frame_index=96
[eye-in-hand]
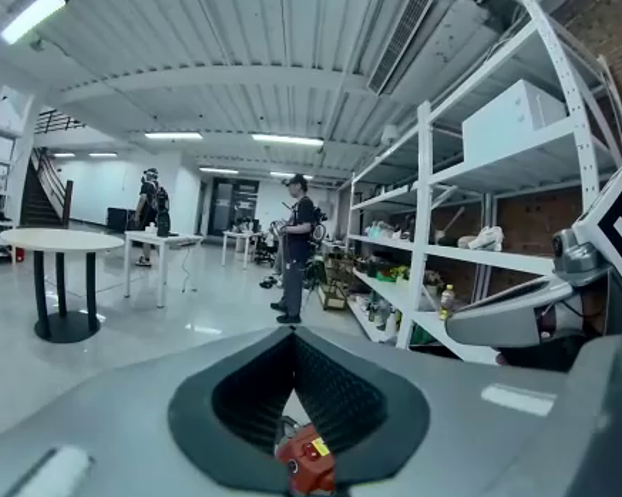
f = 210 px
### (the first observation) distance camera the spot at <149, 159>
Approx. 4.16 m

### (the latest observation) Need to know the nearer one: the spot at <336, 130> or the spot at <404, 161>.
The spot at <404, 161>

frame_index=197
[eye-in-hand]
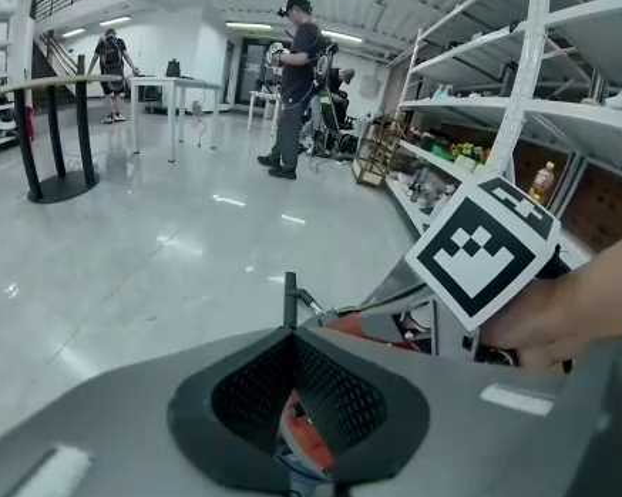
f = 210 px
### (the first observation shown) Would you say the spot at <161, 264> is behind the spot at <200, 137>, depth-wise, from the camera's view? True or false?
False

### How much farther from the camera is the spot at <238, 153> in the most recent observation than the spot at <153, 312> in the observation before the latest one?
0.47 m

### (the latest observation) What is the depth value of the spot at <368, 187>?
Approx. 2.39 m

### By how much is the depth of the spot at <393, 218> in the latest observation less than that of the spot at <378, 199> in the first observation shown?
0.28 m

